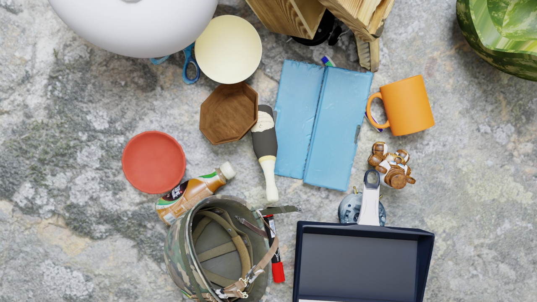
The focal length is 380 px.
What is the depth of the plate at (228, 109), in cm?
71.8
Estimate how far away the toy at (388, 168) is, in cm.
72.0
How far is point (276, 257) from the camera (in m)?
0.765
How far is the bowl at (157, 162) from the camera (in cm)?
74.7
